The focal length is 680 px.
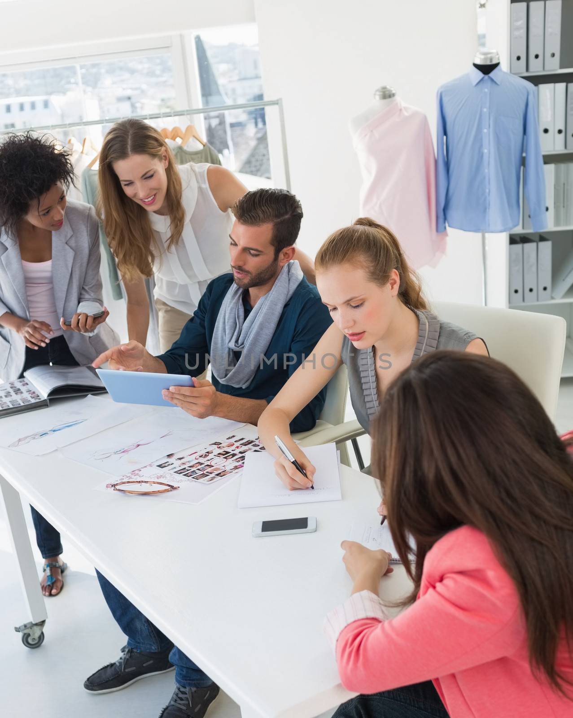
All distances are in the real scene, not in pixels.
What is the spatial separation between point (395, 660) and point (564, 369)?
127 inches

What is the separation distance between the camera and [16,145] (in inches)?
81.8

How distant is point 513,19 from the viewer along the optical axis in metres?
3.22

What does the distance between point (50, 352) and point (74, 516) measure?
1.01 metres

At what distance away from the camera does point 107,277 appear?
10.2 feet

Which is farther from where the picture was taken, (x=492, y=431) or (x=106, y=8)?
(x=106, y=8)

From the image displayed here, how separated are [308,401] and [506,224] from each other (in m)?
1.87

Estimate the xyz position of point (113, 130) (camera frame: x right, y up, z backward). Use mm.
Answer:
(-554, 730, -2178)

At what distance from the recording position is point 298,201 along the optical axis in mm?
1927

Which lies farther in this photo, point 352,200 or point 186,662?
point 352,200

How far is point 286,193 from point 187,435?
2.38 feet

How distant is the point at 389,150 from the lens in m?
3.19

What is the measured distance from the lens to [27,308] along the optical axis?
2193 millimetres

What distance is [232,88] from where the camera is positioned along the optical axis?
4211 mm

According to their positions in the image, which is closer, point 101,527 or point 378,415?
point 378,415

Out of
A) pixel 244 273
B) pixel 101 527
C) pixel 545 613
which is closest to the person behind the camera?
pixel 545 613

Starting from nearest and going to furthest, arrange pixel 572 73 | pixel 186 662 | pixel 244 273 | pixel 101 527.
pixel 101 527 < pixel 186 662 < pixel 244 273 < pixel 572 73

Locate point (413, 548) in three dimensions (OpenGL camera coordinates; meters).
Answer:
(0.21, -0.31, -1.11)

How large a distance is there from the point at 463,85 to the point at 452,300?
5.33 feet

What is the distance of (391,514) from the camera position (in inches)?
32.5

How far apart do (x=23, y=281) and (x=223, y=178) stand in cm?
77

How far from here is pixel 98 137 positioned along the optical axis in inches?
161

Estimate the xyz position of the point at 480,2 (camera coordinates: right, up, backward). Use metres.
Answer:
(1.02, 1.88, -3.59)
